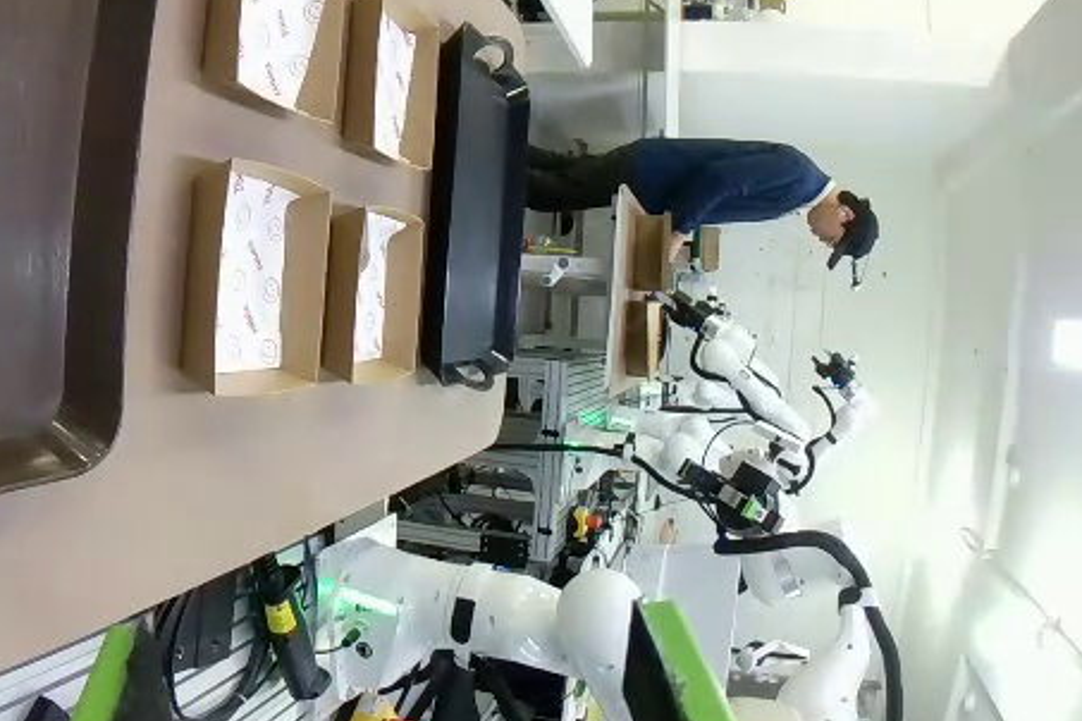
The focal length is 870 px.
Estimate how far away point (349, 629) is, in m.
1.05
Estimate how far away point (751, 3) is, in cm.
410.7
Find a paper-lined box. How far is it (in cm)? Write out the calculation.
Pixel: (256, 275)
Endpoints: (249, 394), (264, 165)
Size in the image = √((264 − 249)² + (394 − 165)²) = 229 px
True size ≈ 15.7 cm
Distance from the camera = focal length × true size ÷ size in the image = 870 × 15.7 ÷ 229 = 59.6 cm
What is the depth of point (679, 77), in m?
4.12
